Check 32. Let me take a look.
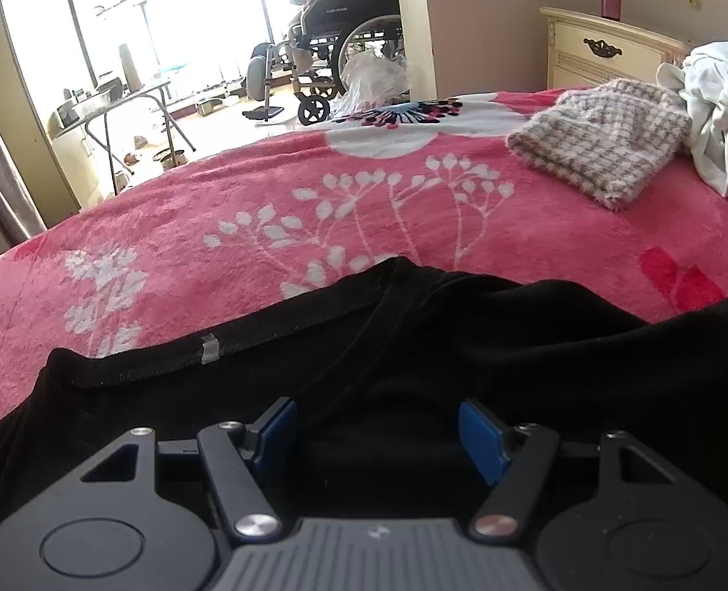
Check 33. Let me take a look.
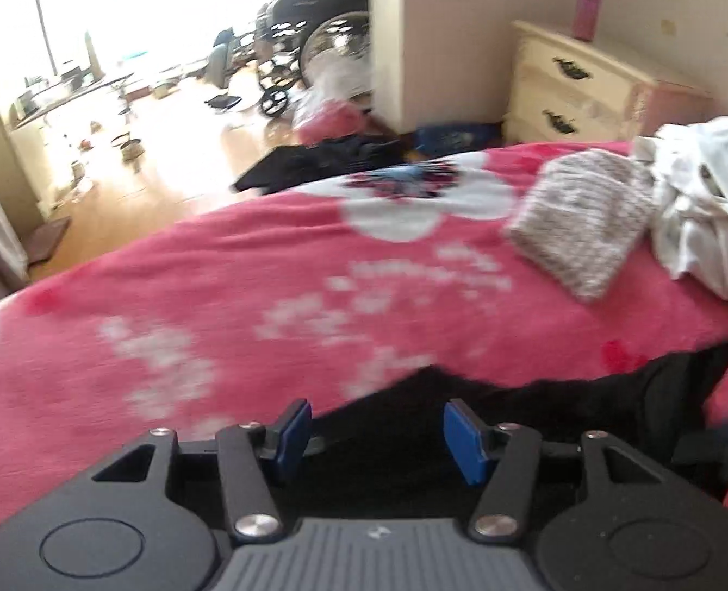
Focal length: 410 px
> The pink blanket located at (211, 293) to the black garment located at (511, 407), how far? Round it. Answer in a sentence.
It's about 0.27 m.
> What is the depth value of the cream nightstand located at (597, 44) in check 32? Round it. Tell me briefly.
Around 0.85 m.
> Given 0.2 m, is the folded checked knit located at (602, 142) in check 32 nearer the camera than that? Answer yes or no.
No.
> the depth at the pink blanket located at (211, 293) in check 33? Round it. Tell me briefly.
Close to 0.35 m.
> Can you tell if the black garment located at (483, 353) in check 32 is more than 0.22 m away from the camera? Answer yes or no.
No.
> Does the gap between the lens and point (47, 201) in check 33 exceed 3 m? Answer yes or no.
No.
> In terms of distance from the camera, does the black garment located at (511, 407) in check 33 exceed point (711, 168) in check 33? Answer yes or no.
No.
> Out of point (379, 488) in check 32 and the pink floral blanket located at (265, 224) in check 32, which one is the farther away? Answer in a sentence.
That's the pink floral blanket located at (265, 224) in check 32.
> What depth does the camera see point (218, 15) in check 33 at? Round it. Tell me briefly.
Estimated at 2.15 m.
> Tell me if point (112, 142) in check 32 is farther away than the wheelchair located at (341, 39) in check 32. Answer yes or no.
Yes.
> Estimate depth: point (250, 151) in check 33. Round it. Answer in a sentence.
I'd estimate 1.62 m.
